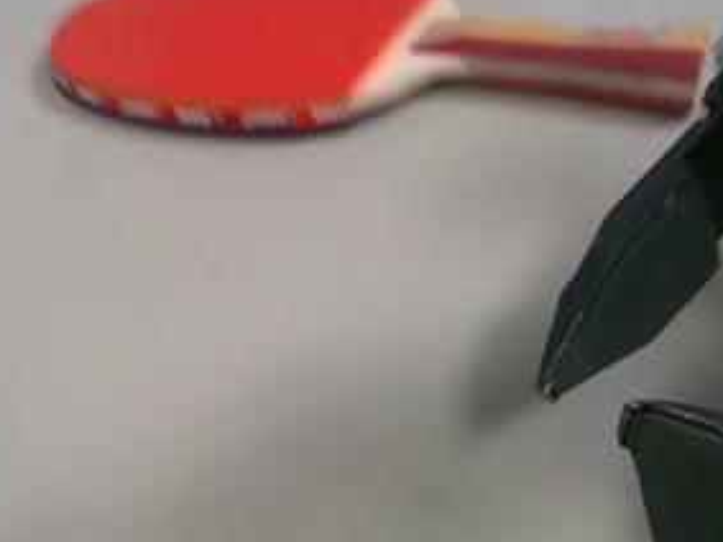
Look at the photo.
d_depth(point (650, 62), point (499, 325)) - 8.3 cm
d_depth(point (415, 198), point (650, 308)) - 11.0 cm
spatial distance point (645, 95) to point (652, 108) - 0.5 cm
point (113, 126) z distance from camera - 35.2 cm
